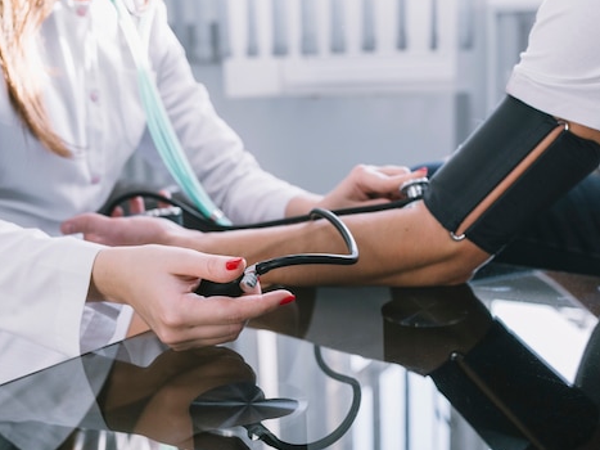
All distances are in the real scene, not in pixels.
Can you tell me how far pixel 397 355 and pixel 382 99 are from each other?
1.64 meters

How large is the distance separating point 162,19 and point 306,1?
1.16 meters

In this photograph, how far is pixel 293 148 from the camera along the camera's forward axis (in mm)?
2370

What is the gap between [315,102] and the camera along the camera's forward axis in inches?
91.2

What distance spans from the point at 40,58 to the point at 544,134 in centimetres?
58

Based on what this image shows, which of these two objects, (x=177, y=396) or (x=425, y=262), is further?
(x=425, y=262)

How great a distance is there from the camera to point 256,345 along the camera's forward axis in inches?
27.4

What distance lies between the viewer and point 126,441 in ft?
1.68

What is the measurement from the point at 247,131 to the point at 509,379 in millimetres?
1900

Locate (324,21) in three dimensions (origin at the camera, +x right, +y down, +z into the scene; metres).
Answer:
(0.06, -0.53, 2.18)

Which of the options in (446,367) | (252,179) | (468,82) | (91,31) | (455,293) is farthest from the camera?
(468,82)

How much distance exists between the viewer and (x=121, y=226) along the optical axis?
3.21 ft

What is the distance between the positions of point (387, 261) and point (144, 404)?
358 mm

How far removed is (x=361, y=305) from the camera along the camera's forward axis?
804 millimetres

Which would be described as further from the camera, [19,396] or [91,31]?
[91,31]

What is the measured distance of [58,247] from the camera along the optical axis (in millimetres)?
722

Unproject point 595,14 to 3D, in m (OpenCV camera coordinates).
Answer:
(0.28, -0.20, 0.77)

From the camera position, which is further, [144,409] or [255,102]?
[255,102]

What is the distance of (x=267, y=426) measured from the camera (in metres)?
0.53

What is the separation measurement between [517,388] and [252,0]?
74.2 inches

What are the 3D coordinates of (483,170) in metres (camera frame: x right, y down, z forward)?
(0.18, -0.05, 0.82)

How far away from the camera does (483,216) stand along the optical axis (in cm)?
83

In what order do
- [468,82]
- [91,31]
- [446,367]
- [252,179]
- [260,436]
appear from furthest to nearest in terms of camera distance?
[468,82] → [252,179] → [91,31] → [446,367] → [260,436]
